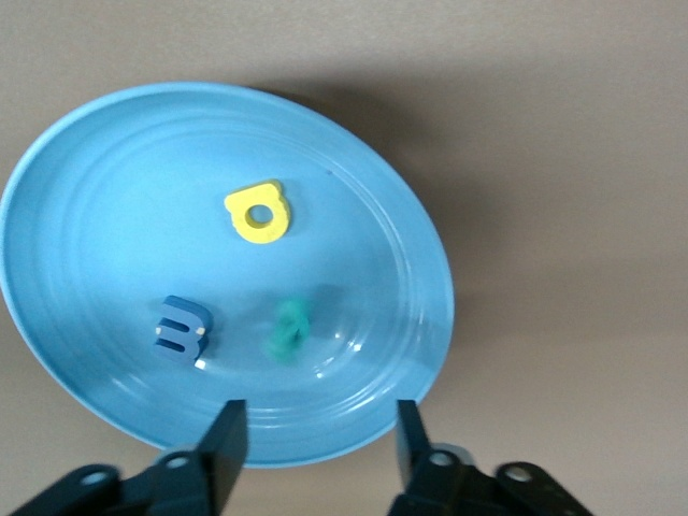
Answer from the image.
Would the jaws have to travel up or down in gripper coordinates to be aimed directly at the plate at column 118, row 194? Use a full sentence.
In the gripper's frame, the vertical direction toward the plate at column 118, row 194 is up.
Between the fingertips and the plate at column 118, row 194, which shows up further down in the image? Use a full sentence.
In the image, the fingertips appear further down.
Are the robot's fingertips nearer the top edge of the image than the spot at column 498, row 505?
Yes.
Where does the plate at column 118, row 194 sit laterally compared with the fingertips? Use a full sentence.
Laterally, the plate at column 118, row 194 lies away from the gripper tips by 8.6 centimeters to the left.
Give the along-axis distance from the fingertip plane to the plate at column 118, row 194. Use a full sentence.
In the pointing direction, the distance still to close between the jaws and the plate at column 118, row 194 is 1.9 centimeters.
